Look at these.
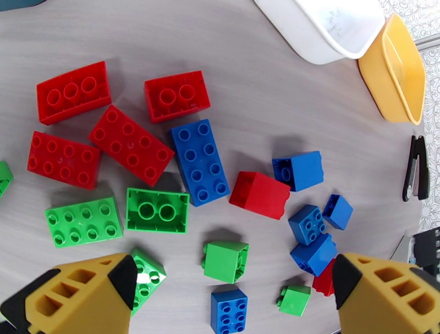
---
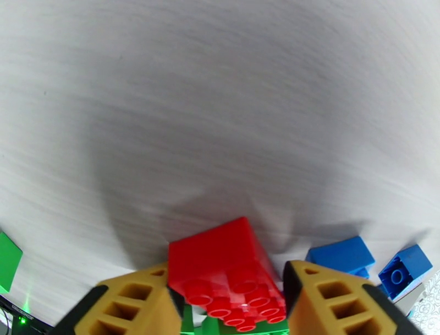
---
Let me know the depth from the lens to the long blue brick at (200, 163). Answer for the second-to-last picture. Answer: The camera is 0.180 m from the long blue brick at (200, 163).
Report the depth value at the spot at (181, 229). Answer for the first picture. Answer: That's 0.172 m.
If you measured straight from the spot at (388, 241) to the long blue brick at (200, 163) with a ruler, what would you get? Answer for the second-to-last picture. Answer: I'd say 0.413 m.
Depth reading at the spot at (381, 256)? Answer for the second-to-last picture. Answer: About 0.339 m.
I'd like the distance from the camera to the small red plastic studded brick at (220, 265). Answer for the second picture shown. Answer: Somewhere near 0.066 m.
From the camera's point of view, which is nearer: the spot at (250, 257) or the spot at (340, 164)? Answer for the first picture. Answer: The spot at (250, 257) sits closer.
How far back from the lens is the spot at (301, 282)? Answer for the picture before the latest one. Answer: Approximately 0.248 m.
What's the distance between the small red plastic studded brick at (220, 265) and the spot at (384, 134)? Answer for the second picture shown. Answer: Somewhere around 0.072 m.
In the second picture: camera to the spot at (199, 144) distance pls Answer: The camera is 0.061 m from the spot at (199, 144).
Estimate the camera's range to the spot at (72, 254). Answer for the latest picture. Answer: Roughly 0.078 m from the viewpoint.
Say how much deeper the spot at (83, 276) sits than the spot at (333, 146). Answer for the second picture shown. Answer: Just about 0.021 m.
